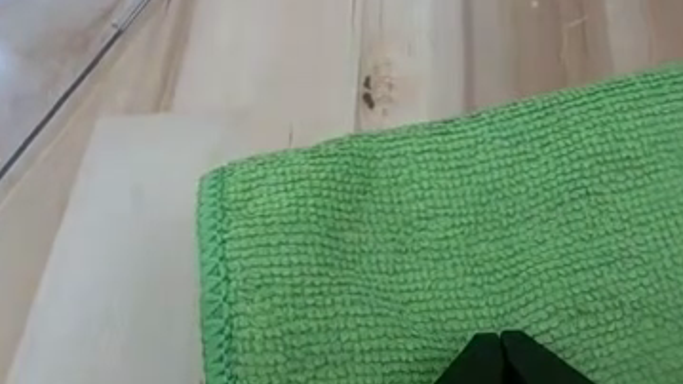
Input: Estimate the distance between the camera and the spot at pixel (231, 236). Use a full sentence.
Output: From the lens, the spot at pixel (231, 236) is about 5.0 in away.
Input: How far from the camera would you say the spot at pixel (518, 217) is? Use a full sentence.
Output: The camera is separated from the spot at pixel (518, 217) by 4.6 in.
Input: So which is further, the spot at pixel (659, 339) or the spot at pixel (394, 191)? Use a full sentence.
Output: Comparing the spot at pixel (659, 339) with the spot at pixel (394, 191), the object at greater depth is the spot at pixel (394, 191).
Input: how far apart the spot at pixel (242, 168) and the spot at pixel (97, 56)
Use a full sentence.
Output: Measured in 3D, the distance from the spot at pixel (242, 168) to the spot at pixel (97, 56) is 2.9 in.
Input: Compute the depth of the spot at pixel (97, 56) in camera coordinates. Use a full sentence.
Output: Measured from the camera, the spot at pixel (97, 56) is 7.3 in away.
